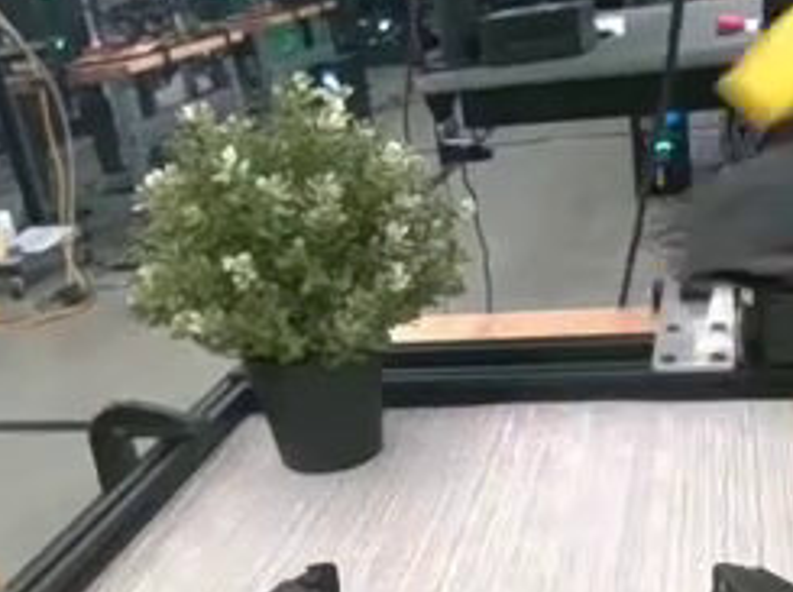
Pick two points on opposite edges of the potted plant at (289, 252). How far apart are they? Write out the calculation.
Real size ≈ 16.4 cm
Edges: (171, 140), (388, 345)
Apparent size = sqrt((388 - 171)^2 + (345 - 140)^2) = 299 px
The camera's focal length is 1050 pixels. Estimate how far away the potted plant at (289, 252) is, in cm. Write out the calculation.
Depth = focal length * real size / apparent size = 1050 * 16.4 / 299 = 57.6 cm
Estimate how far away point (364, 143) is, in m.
0.55
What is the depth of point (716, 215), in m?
0.22
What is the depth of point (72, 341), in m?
3.72
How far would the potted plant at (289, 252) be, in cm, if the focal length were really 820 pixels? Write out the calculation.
Depth = focal length * real size / apparent size = 820 * 16.4 / 299 = 45.0 cm
